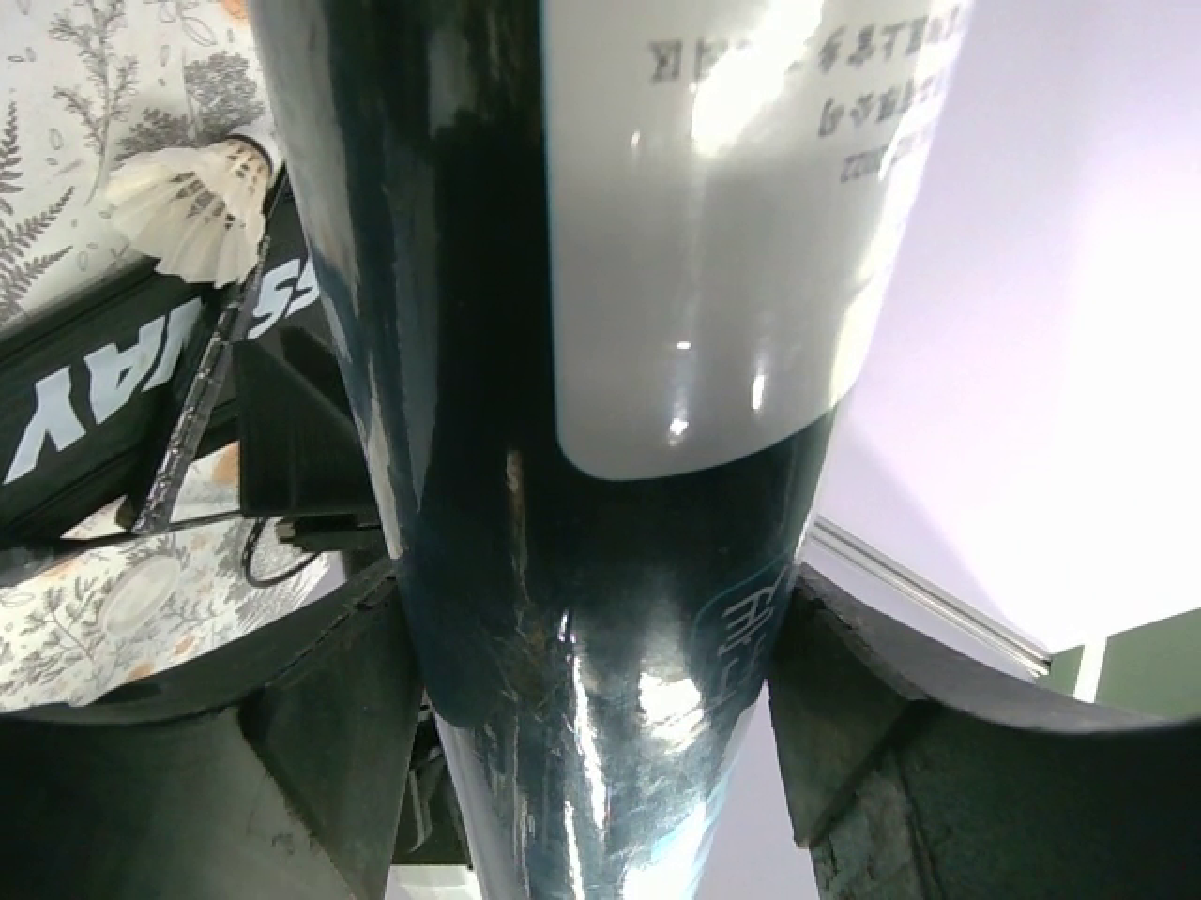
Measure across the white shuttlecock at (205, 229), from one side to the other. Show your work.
True size ≈ 6.7 cm
Edge pixels: (186, 149), (218, 285)
Apparent size = sqrt((218 - 186)^2 + (285 - 149)^2) = 140 px
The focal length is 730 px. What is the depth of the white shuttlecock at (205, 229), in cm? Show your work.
Distance = focal length * true size / apparent size = 730 * 6.7 / 140 = 34.9 cm
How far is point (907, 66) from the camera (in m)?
0.061
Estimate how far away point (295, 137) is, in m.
0.067
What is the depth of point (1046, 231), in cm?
59.3
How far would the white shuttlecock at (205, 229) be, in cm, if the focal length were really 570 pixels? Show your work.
Distance = focal length * true size / apparent size = 570 * 6.7 / 140 = 27.3 cm
